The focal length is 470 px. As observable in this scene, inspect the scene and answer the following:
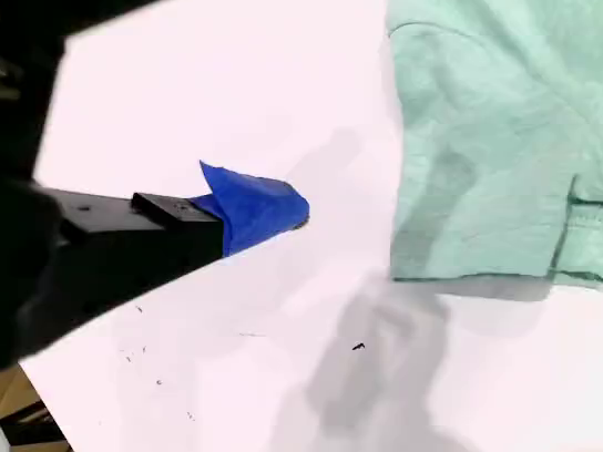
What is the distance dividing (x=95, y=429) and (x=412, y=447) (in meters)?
0.18

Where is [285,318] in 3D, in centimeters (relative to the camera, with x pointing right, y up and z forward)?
(-0.6, -3.9, 18.4)

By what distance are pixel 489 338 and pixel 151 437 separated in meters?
0.17

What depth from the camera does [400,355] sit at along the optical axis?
0.498 ft

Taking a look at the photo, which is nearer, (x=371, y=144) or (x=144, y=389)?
(x=371, y=144)

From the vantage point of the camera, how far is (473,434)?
0.13 meters

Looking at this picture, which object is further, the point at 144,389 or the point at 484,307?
the point at 144,389

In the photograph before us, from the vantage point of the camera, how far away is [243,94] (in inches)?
8.90

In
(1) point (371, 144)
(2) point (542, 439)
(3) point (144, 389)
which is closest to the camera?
(2) point (542, 439)

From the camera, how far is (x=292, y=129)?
199 millimetres

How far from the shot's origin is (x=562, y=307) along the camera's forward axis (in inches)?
4.81

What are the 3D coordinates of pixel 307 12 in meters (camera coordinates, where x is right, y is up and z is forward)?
(0.003, 0.100, 0.204)

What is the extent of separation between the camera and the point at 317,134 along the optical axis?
188mm

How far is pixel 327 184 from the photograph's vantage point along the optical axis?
179 millimetres

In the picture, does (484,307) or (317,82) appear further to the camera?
(317,82)

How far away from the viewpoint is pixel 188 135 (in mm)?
252

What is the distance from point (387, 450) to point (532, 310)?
0.07 meters

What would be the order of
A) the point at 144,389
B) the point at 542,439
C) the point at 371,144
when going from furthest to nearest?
the point at 144,389, the point at 371,144, the point at 542,439

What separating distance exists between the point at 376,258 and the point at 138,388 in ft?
0.48

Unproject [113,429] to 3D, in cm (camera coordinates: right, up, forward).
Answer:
(-8.9, -10.8, 24.6)

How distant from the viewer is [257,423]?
185mm

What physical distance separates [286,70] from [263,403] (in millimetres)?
150

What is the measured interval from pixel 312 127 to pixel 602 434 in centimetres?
14.3
